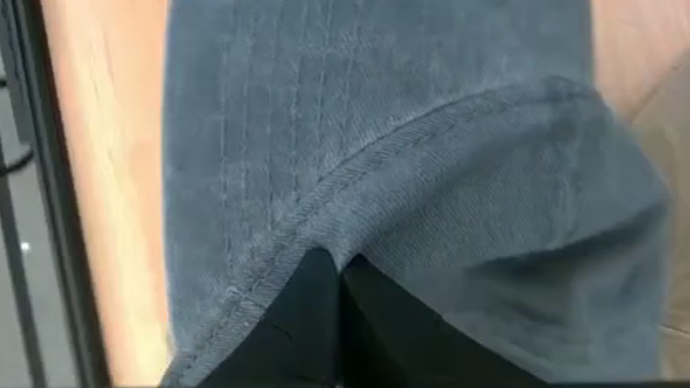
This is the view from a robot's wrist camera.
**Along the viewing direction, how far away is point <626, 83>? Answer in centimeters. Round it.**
Approximately 31cm.

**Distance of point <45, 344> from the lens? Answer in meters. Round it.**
Maybe 1.62m.

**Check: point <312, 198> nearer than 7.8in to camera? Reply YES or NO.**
YES

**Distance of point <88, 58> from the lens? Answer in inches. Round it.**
Its depth is about 17in.

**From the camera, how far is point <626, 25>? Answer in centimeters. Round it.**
About 31cm from the camera.

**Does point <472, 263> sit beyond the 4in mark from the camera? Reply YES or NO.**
YES

